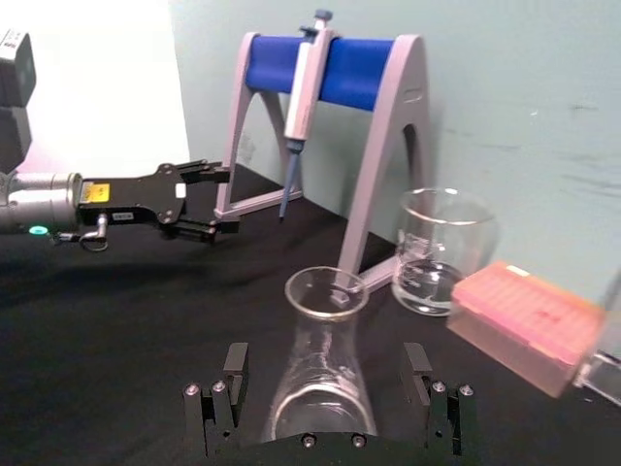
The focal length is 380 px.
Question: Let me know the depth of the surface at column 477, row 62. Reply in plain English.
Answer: The z-distance from the camera to the surface at column 477, row 62 is 393 mm.

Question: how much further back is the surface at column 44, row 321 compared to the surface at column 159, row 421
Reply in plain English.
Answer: Depth-wise, the surface at column 44, row 321 exceeds the surface at column 159, row 421 by 101 mm.

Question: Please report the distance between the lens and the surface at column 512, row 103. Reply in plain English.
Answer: Judging by eye, the surface at column 512, row 103 is 378 mm from the camera.

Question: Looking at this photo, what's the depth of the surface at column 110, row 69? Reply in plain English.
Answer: The photo places the surface at column 110, row 69 at a depth of 936 mm.

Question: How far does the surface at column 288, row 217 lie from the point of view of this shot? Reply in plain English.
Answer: Relative to the camera, the surface at column 288, row 217 sits at a depth of 634 mm.

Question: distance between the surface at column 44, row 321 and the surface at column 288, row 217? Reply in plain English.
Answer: The segment joining the surface at column 44, row 321 and the surface at column 288, row 217 has a length of 360 mm.

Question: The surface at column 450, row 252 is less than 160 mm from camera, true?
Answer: No.

